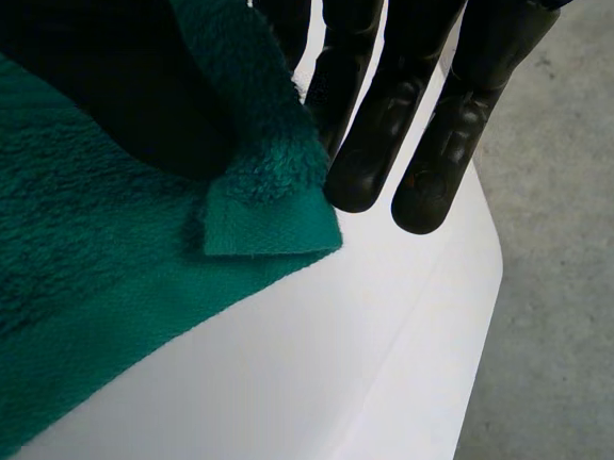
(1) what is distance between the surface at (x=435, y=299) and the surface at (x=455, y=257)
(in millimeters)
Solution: 81
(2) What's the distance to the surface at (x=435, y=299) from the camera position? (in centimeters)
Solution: 35.9
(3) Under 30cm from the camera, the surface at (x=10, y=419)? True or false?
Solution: True.
